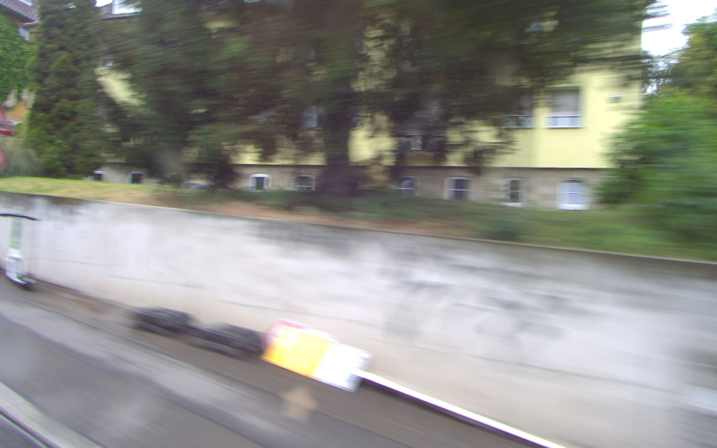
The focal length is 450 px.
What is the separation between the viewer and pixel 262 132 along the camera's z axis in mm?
6674

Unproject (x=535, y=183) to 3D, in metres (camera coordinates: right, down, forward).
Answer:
(6.18, -1.35, 15.24)

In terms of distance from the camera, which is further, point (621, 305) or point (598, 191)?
point (598, 191)

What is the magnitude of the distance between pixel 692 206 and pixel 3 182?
691 inches

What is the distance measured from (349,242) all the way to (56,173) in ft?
56.2

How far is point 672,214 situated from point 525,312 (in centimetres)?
349

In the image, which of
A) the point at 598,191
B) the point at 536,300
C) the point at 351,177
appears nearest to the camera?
the point at 536,300

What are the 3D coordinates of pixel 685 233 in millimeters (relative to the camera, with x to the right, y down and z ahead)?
(4092, 113, 5320)

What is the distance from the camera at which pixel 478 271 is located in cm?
386

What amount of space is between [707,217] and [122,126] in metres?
8.79

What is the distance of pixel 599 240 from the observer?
5.08m

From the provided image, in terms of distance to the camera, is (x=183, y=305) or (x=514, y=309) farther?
(x=183, y=305)

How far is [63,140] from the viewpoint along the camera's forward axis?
18269 millimetres

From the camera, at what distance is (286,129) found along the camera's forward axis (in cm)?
690

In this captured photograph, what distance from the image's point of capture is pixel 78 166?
720 inches

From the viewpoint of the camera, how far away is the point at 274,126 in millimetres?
6905

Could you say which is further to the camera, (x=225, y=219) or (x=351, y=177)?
(x=351, y=177)

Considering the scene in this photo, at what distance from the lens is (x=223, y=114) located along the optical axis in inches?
261

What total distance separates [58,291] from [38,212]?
183cm

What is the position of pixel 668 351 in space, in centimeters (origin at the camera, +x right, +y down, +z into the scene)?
(220, 87, 298)

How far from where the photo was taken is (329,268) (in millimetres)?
4809

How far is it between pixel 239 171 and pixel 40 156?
14.7 m

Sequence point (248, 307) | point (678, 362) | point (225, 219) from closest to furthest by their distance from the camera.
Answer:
point (678, 362) < point (248, 307) < point (225, 219)
